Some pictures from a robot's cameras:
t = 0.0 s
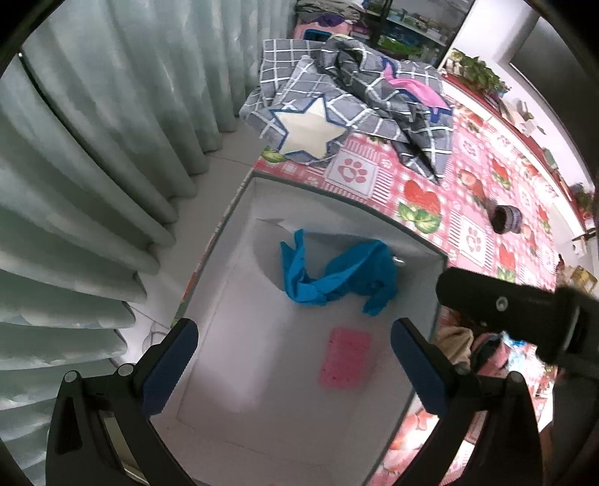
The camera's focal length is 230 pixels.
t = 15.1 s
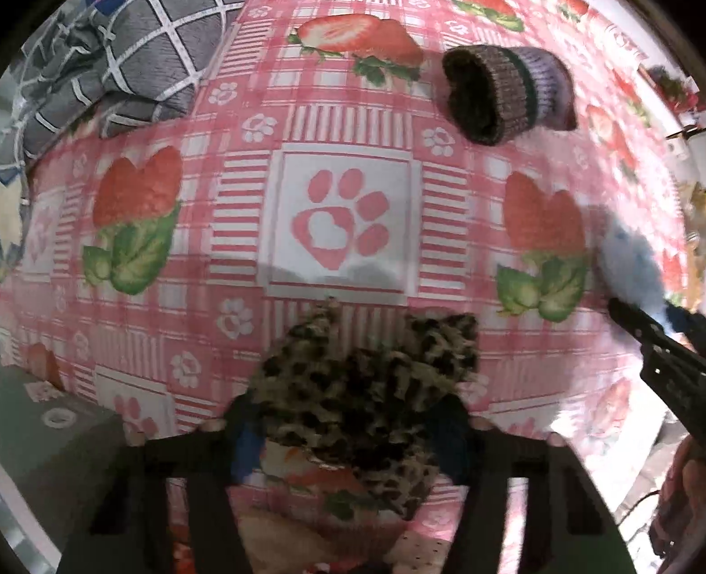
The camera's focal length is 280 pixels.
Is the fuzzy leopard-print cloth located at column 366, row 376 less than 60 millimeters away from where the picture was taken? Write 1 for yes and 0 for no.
0
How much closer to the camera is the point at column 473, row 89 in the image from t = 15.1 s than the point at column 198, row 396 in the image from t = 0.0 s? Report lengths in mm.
114
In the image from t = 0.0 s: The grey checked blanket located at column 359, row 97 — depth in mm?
296
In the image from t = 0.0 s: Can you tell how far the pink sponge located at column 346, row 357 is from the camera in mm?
227
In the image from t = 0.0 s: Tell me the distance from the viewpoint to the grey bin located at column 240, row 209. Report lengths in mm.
196
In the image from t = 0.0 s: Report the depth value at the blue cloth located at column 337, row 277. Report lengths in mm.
226
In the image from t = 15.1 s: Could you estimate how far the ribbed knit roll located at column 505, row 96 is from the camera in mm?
87
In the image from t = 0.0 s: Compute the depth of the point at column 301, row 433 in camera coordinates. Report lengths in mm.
210
